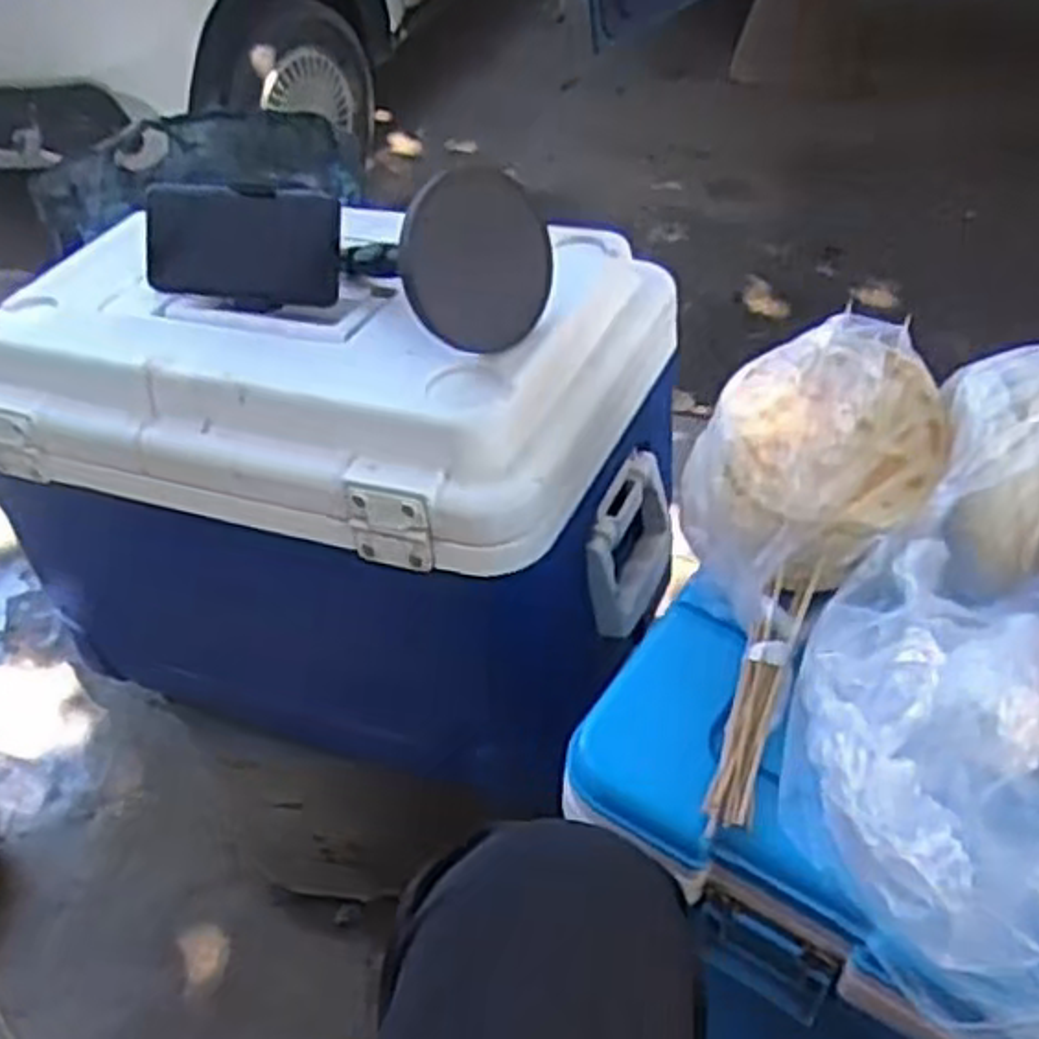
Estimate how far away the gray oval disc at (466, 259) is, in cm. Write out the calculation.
Edges: (474, 165), (474, 354)
Real size ≈ 11.7 cm
Apparent size = 354 − 165 = 189 px
Focal length ≈ 1140 px
Distance from the camera = focal length × real size ÷ apparent size = 1140 × 11.7 ÷ 189 = 70.6 cm
